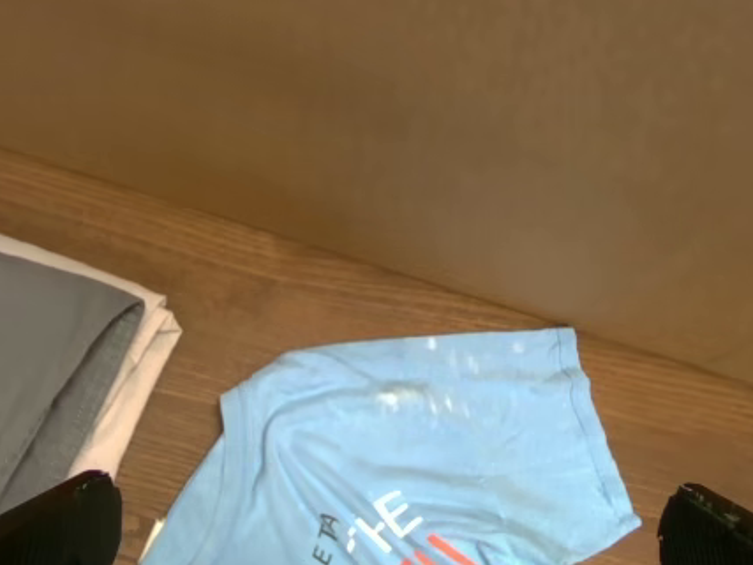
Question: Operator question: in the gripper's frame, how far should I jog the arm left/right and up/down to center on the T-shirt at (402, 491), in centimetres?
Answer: right 0.5, down 25.4

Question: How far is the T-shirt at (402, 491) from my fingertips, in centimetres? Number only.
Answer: 36.5

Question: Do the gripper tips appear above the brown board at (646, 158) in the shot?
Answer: no

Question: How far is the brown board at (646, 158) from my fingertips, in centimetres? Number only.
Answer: 31.7

